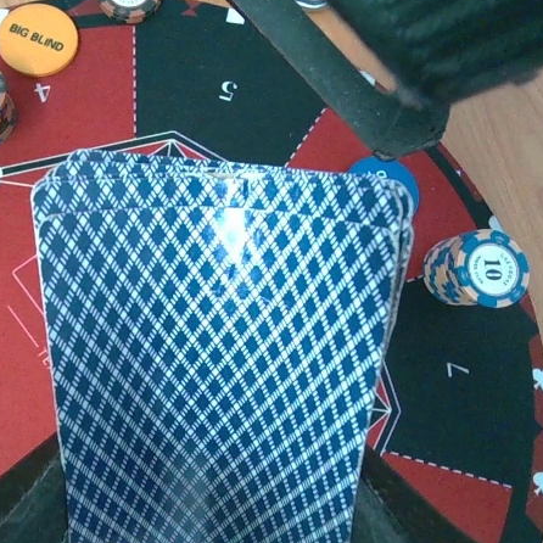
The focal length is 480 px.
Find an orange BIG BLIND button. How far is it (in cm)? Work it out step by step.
Location: (38, 39)
Edges: (3, 22), (72, 57)
Apparent size = √((72 - 3)² + (57 - 22)²) = 77 px
Actual size ≈ 4.8 cm
Distance from the camera = focal length · actual size / apparent size = 480 · 4.8 / 77 = 29.9 cm
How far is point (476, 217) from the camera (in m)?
0.299
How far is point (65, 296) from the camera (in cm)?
6.5
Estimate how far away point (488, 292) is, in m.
0.244
